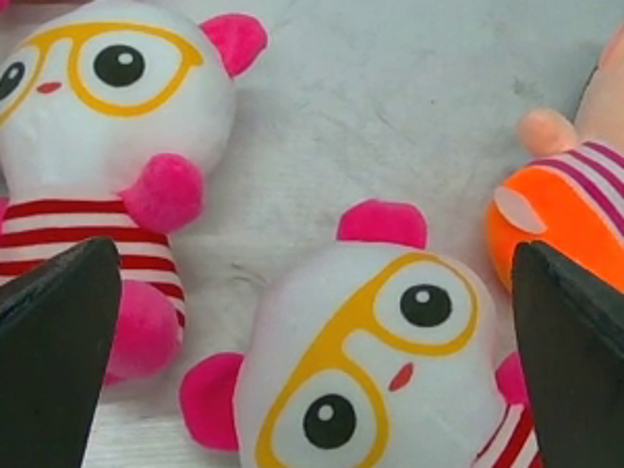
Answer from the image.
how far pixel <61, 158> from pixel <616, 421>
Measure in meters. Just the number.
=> 0.295
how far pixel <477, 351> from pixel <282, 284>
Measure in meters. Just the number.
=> 0.084
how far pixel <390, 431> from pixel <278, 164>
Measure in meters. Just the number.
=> 0.177
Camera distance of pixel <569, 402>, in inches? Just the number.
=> 4.5
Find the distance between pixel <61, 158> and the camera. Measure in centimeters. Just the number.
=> 34.7
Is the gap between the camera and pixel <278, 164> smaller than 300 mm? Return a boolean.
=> False
